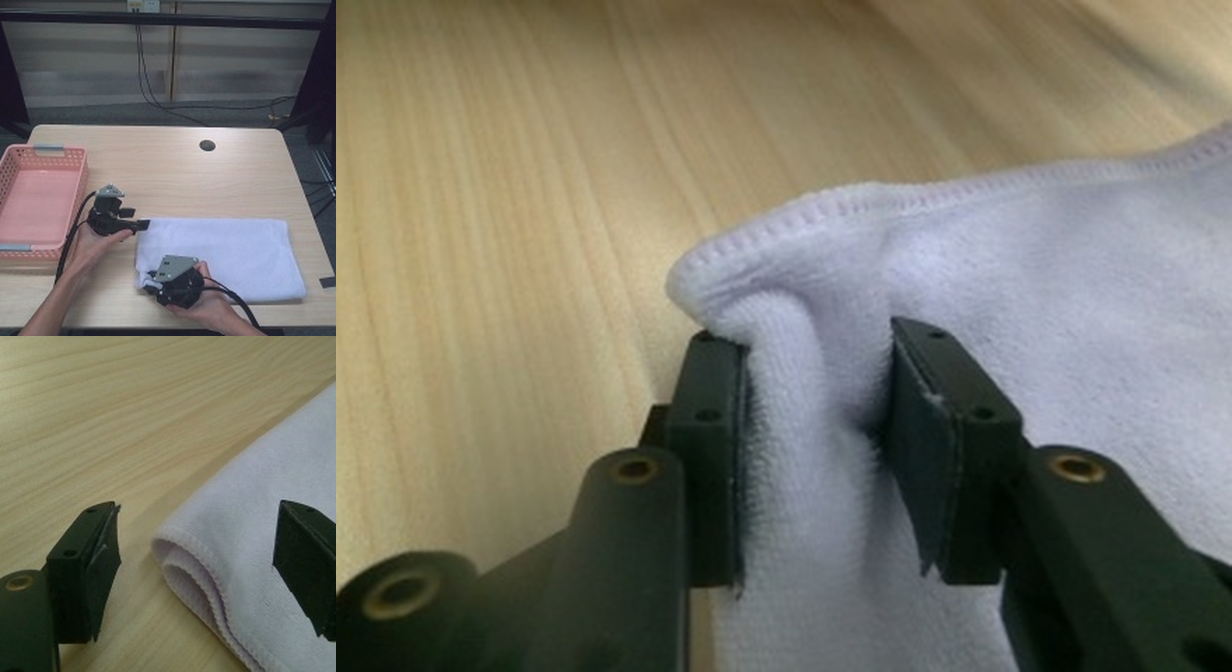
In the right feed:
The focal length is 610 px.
Give the depth of the towel @ (x=1127, y=281) relative to the camera.
approximately 122mm
Verify: pixel (x=734, y=59) has smaller depth from the camera than pixel (x=541, y=443).
no
Which of these is closer to the viewer: pixel (x=654, y=513) or pixel (x=771, y=482)?
pixel (x=654, y=513)
Report the depth value at pixel (x=390, y=87).
approximately 150mm
Determine whether pixel (x=923, y=438) is positioned at a distance of less than 200mm from the camera.
yes
What's the depth to pixel (x=889, y=87)?
approximately 168mm
If you measured straight from the towel @ (x=1127, y=281) to pixel (x=889, y=87) with a ruler, what would you get?
approximately 83mm
What is the Euclidean distance between pixel (x=923, y=438) and pixel (x=541, y=443)?
approximately 68mm
